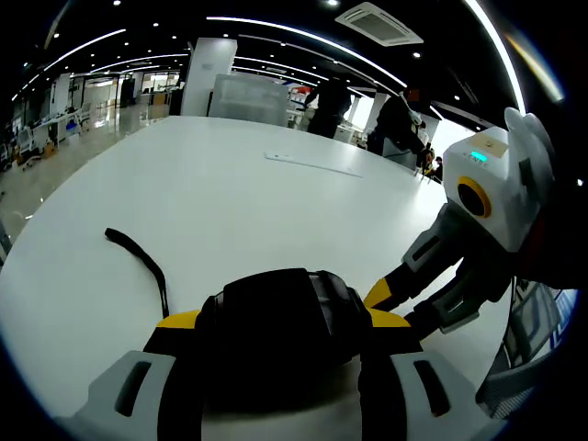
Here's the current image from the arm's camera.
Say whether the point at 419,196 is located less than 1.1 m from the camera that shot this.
Yes
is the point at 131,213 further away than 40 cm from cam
No
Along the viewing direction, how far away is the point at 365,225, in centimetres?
The point at 365,225 sits about 30.7 cm away.
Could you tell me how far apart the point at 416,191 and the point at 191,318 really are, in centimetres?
Just about 83.2 cm.
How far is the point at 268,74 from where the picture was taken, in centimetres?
It's 450.7 cm away.
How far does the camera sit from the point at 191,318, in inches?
Its depth is about 3.2 in.
